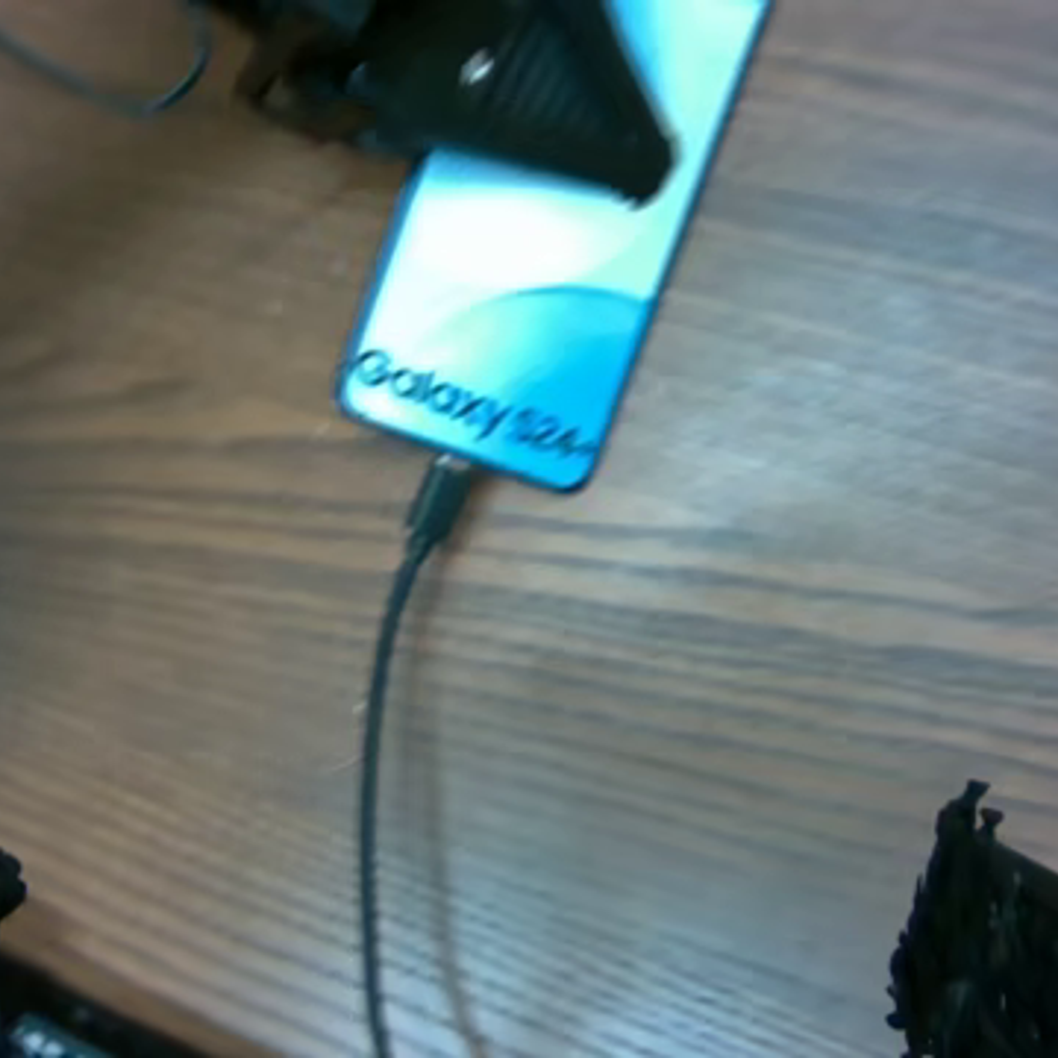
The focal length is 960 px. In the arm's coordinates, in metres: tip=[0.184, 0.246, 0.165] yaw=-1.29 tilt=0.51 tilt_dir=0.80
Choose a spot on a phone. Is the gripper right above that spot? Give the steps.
Phone: pixel (524, 263)
Going straight down, the gripper lands at: (633, 657)
Offset right in the image ≈ -0.029 m
Offset up in the image ≈ 0.108 m
Image right, in the arm's axes = (cos(yaw), sin(yaw)) = (cos(-1.29), sin(-1.29)) = (0.277, -0.961)
Image up, in the arm's axes = (-sin(yaw), cos(yaw)) = (0.961, 0.277)
Move = offset right × image right + offset up × image up = -0.029 × (0.277, -0.961) + 0.108 × (0.961, 0.277) = (0.096, 0.058) m
Goal = tip + move = (0.184, 0.246) + (0.096, 0.058) = (0.280, 0.304) m
Length of the move = √(0.096² + 0.058²) = 0.112 m
Lined up (within 0.02 m)? 0.112 ≥ 0.02, so no
